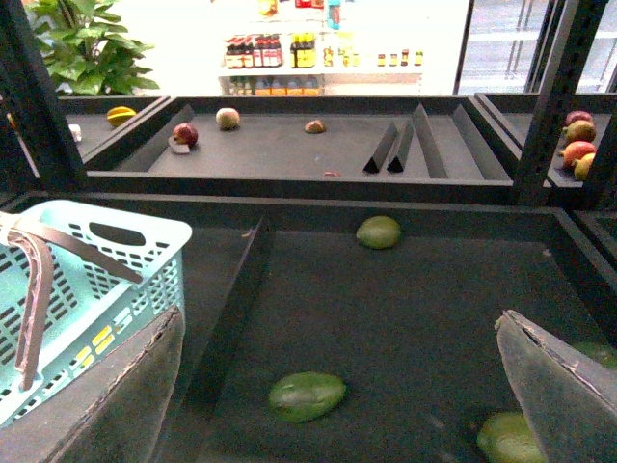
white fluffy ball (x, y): can't see any white fluffy ball
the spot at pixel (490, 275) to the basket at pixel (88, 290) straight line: 71 centimetres
